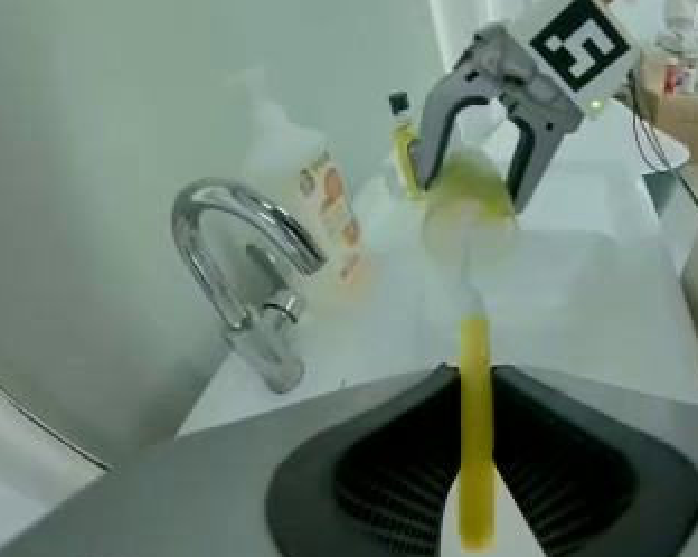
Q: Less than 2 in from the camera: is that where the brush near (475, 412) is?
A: nope
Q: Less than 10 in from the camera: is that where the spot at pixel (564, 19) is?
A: yep
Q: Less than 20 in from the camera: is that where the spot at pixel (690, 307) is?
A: yep
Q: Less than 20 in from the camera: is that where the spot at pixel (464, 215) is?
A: yep
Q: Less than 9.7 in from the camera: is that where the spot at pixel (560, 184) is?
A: nope
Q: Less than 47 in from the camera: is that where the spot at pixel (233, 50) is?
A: yep
